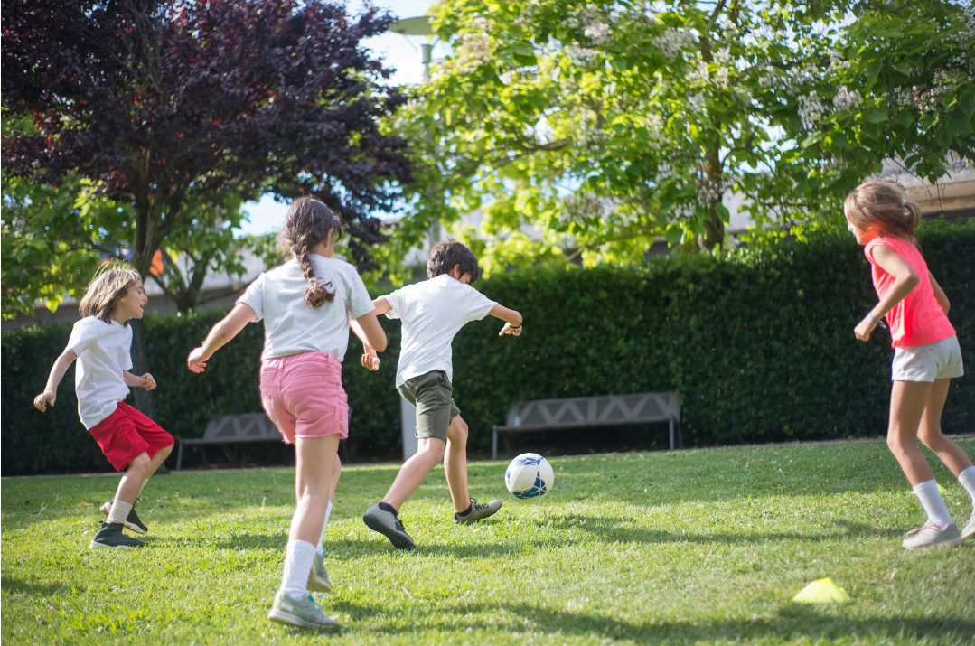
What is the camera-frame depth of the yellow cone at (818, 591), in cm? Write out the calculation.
Edges: (793, 598), (850, 597)
Actual size across the view: about 20.7 cm
Size in the image = sqrt((850 - 793)^2 + (598 - 597)^2) = 57 px
Focal length: about 730 px
Distance = focal length * actual size / size in the image = 730 * 20.7 / 57 = 265.1 cm
